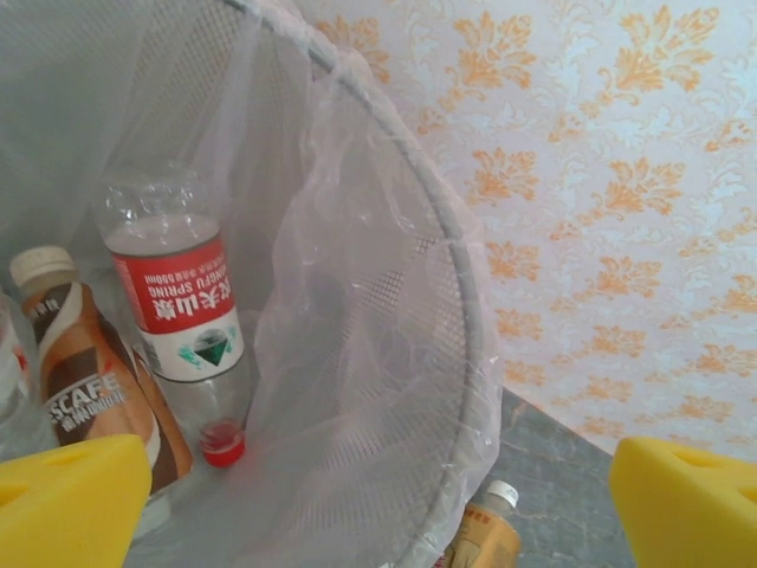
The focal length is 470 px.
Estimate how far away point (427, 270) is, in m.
0.212
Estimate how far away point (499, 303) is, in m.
0.471
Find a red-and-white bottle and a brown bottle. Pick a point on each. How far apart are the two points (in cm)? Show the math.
Red-and-white bottle: pixel (159, 225), depth ≈ 25.0 cm
Brown bottle: pixel (98, 389), depth ≈ 26.3 cm
Offset across the image ≈ 10.1 cm
Depth offset = 26.3 - 25.0 = 1.3 cm
Straight-line distance = sqrt(offset across the image^2 + depth offset^2) = sqrt(10.1^2 + 1.3^2) = 10.2 cm
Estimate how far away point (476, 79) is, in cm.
30.7
